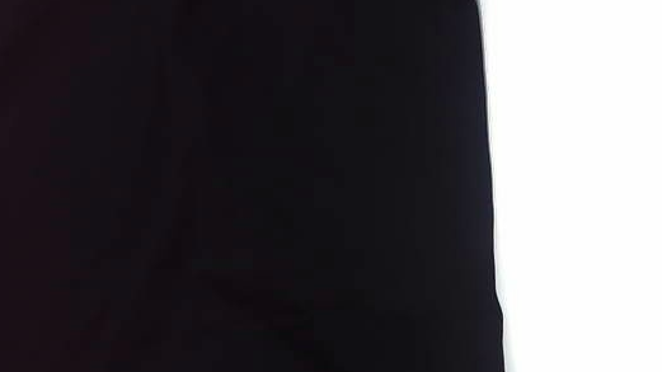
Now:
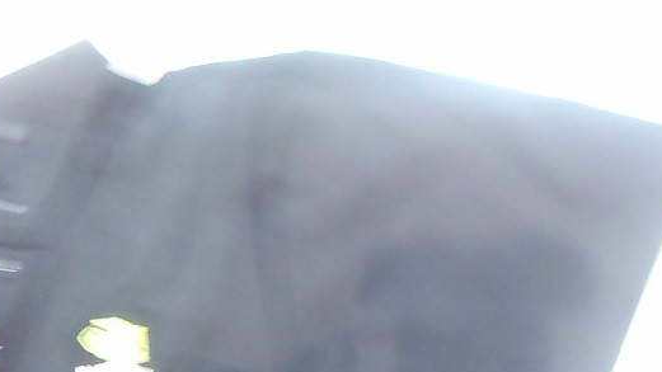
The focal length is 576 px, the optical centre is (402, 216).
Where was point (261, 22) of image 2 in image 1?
out of view
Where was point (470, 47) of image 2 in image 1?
out of view
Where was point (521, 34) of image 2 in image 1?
out of view
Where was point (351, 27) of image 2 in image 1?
out of view
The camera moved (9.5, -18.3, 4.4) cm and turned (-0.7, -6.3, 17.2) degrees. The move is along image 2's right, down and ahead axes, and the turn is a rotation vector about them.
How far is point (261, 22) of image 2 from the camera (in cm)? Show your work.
Match in image 1: out of view, so can't triangulate
Estimated depth ≈ 32.0 cm
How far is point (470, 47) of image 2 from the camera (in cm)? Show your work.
Match in image 1: out of view, so can't triangulate
Estimated depth ≈ 25.5 cm
